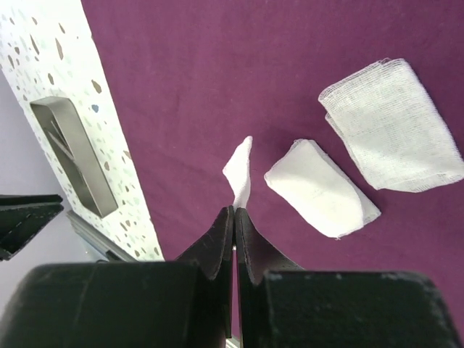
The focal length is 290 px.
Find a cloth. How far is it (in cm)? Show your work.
Position in the image: (392, 130)
Opposite edges: (356, 72), (426, 189)
Apparent size = sqrt((426 - 356)^2 + (189 - 72)^2) = 136 px
Real size: about 7.4 cm
Depth = focal length * real size / apparent size = 290 * 7.4 / 136 = 15.8 cm
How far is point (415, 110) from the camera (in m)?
0.138
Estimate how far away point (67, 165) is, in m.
0.492
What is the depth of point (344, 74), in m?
0.152
